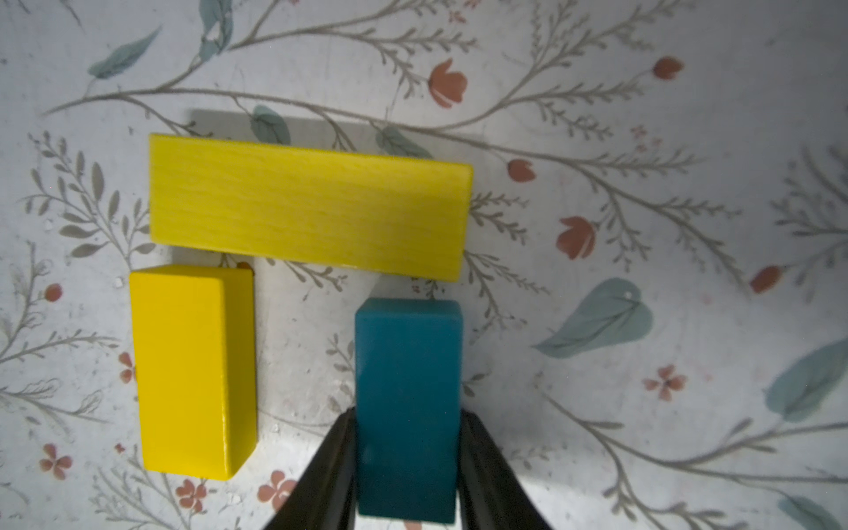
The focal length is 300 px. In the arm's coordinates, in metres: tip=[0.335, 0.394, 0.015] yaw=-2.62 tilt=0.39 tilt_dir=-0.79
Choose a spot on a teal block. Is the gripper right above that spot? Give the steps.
Teal block: pixel (409, 367)
Where the gripper would land: (413, 429)
Error right in the picture ≈ 0.001 m
Error up in the picture ≈ 0.025 m
Picture right, in the arm's axes = (cos(yaw), sin(yaw)) = (cos(-2.62), sin(-2.62)) = (-0.867, -0.498)
Picture up, in the arm's axes = (-sin(yaw), cos(yaw)) = (0.498, -0.867)
Move = error right × picture right + error up × picture up = 0.001 × (-0.867, -0.498) + 0.025 × (0.498, -0.867) = (0.012, -0.022) m
Target = tip + move = (0.335, 0.394) + (0.012, -0.022) = (0.347, 0.372) m
Length of the move = √(0.012² + (-0.022)²) = 0.025 m
Lined up (within 0.02 m)? 0.025 ≥ 0.02, so no
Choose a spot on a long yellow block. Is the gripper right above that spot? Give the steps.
Long yellow block: pixel (308, 206)
Where the gripper would land: (413, 429)
Error right in the picture ≈ -0.027 m
Error up in the picture ≈ 0.065 m
Picture right, in the arm's axes = (cos(yaw), sin(yaw)) = (cos(-2.62), sin(-2.62)) = (-0.867, -0.498)
Picture up, in the arm's axes = (-sin(yaw), cos(yaw)) = (0.498, -0.867)
Move = error right × picture right + error up × picture up = -0.027 × (-0.867, -0.498) + 0.065 × (0.498, -0.867) = (0.056, -0.043) m
Target = tip + move = (0.335, 0.394) + (0.056, -0.043) = (0.391, 0.351) m
Length of the move = √(0.056² + (-0.043)²) = 0.071 m
Lined up (within 0.02 m)? 0.071 ≥ 0.02, so no
